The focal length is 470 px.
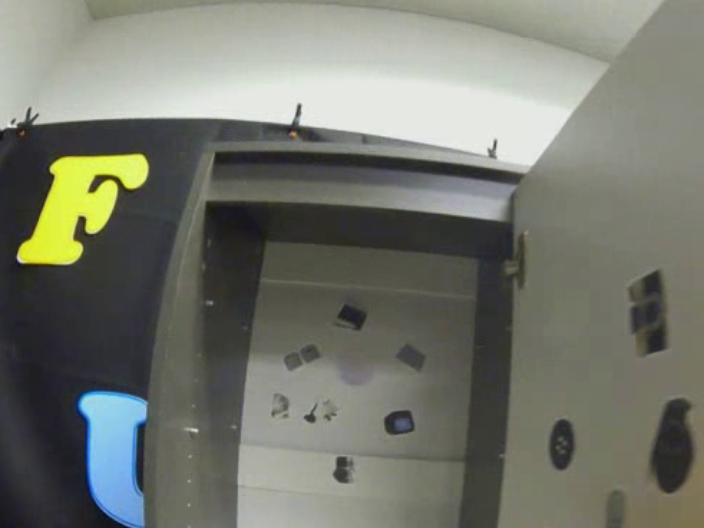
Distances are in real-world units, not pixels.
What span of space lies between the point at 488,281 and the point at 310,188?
31.7 centimetres

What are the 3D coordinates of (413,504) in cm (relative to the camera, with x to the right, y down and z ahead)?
(8.3, 39.7, 59.5)

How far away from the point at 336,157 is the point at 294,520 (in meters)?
0.572

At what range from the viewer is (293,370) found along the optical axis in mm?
688

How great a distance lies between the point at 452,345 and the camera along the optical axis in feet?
2.269

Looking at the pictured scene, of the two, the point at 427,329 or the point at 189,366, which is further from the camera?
the point at 427,329

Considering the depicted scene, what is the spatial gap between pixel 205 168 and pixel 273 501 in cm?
53.2

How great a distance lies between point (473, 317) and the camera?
27.84 inches

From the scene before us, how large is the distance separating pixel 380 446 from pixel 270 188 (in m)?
0.438

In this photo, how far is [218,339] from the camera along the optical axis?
570 millimetres

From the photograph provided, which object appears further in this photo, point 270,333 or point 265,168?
point 270,333

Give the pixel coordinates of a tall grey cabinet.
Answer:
(350,204)

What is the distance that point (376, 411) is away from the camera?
2.154 feet

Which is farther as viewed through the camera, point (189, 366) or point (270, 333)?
point (270, 333)

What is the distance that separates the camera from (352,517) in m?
0.592

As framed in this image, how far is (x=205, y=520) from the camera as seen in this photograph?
469 mm

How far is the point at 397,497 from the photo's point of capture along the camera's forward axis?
60.1 centimetres

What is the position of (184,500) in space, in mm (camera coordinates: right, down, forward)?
(-192, 275, 423)
